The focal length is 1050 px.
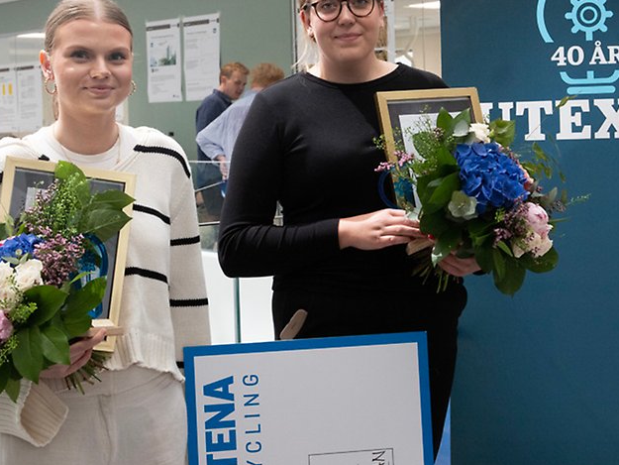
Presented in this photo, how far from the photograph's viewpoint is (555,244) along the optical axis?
2994 mm

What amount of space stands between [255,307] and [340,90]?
160cm

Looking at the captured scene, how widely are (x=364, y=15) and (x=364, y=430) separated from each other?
847mm

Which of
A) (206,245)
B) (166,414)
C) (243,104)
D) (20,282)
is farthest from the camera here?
(243,104)

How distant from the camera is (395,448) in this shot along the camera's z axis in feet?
6.86

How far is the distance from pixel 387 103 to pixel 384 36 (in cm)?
37

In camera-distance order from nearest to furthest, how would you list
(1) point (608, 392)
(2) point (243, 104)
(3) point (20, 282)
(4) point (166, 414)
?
(3) point (20, 282) → (4) point (166, 414) → (1) point (608, 392) → (2) point (243, 104)

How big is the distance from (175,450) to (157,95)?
34.2 feet

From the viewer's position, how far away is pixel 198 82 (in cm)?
1162

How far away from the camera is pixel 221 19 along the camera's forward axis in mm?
11195

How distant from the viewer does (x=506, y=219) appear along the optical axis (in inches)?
76.4

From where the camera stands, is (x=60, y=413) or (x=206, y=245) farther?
(x=206, y=245)

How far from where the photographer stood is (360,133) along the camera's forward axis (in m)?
2.20

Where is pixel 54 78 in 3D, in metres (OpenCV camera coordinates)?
(-0.49, -0.29, 1.98)

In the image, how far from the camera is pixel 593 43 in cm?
287

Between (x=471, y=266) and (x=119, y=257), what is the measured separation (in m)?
0.68

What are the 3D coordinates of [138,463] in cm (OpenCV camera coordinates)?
(-32, 43, 194)

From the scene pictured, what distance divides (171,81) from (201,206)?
6.16 metres

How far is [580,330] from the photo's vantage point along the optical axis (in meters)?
3.00

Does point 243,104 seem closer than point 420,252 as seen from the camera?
No

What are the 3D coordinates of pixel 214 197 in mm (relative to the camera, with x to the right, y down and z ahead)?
(-539, -197, 5939)

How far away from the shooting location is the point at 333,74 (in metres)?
2.27
